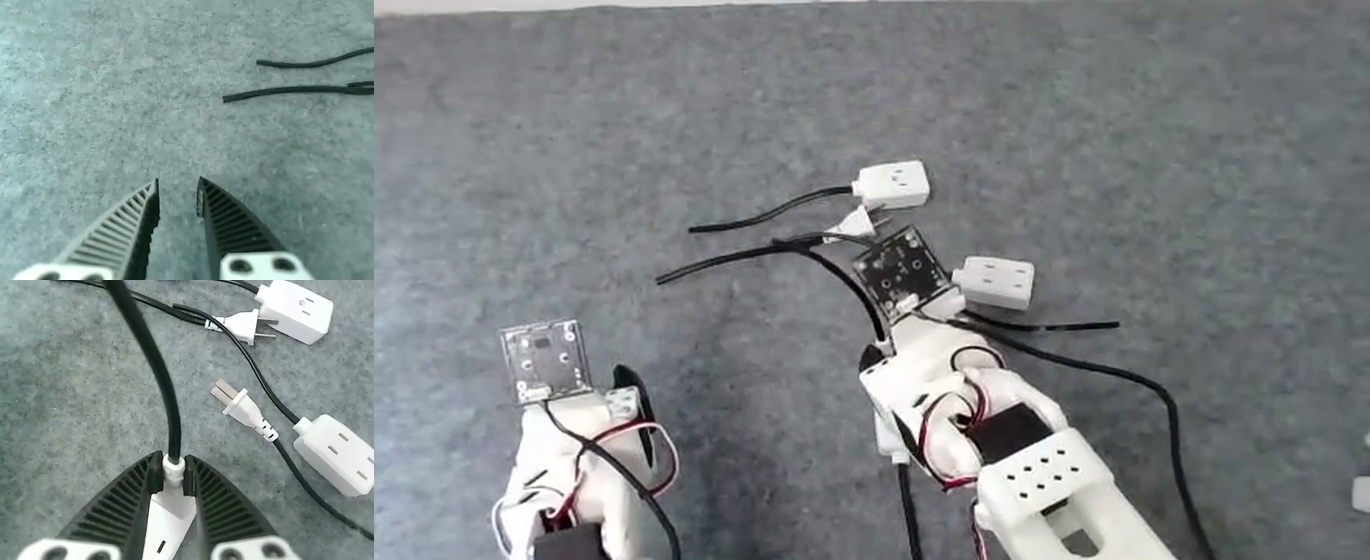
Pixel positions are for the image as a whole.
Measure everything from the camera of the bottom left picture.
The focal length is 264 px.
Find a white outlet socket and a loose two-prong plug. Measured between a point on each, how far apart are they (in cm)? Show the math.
White outlet socket: pixel (336, 456), depth ≈ 15.9 cm
Loose two-prong plug: pixel (242, 409), depth ≈ 16.8 cm
Difference in the image plane ≈ 6.1 cm
Depth difference = 16.8 − 15.9 = 0.9 cm
Distance = √(difference in the image plane² + depth difference²) = √(6.1² + 0.9²) = 6.2 cm
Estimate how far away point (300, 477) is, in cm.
16.9
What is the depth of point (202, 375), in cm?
18.7
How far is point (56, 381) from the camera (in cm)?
18.0
